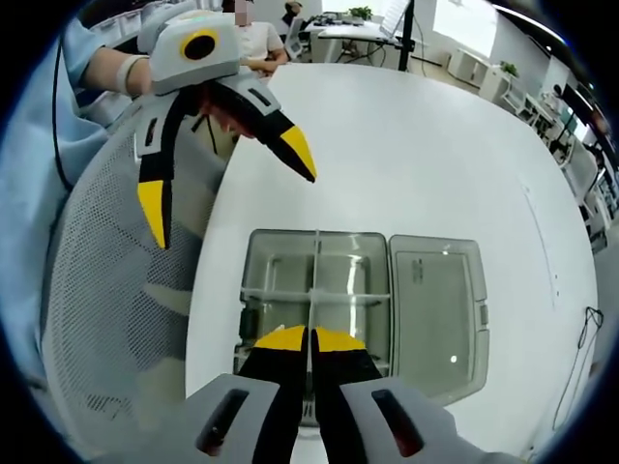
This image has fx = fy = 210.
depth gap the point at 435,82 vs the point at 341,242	261 millimeters
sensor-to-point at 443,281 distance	160 millimeters
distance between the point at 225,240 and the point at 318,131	215 millimeters
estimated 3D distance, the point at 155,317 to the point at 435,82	893 millimeters
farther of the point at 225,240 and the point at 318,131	The point at 318,131
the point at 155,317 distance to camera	180 millimeters
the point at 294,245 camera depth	185 millimeters
